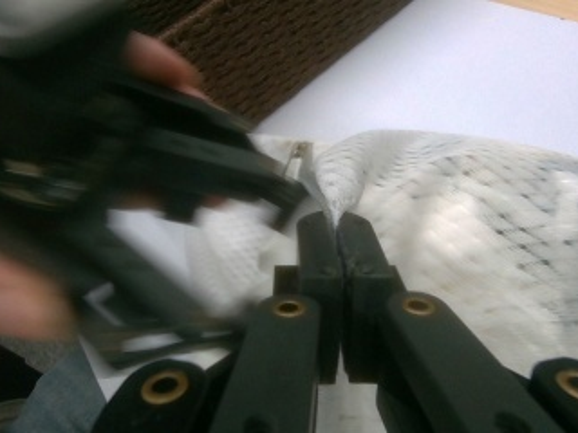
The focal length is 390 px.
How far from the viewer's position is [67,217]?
3.51 inches

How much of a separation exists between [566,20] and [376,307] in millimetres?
387

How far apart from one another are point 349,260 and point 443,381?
0.141 feet

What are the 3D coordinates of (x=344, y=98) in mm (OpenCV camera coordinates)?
(51, -109, 361)

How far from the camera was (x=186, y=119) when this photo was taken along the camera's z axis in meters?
0.124

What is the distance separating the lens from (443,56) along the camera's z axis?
0.358m

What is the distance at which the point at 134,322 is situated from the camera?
83 millimetres

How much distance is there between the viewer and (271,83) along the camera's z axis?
1.156 feet

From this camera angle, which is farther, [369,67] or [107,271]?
[369,67]

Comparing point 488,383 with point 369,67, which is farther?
point 369,67

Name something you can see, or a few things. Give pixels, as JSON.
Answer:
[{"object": "mesh bag", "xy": [492, 224]}]

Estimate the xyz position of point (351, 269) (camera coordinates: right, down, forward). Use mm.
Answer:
(16, 14, 101)

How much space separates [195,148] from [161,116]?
0.017 m

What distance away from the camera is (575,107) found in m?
0.293

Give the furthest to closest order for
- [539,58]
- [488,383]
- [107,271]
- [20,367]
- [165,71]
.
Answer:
[20,367], [539,58], [165,71], [107,271], [488,383]

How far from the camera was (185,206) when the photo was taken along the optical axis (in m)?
0.153

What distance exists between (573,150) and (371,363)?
10.59 inches

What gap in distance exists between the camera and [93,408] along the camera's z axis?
33.1 centimetres
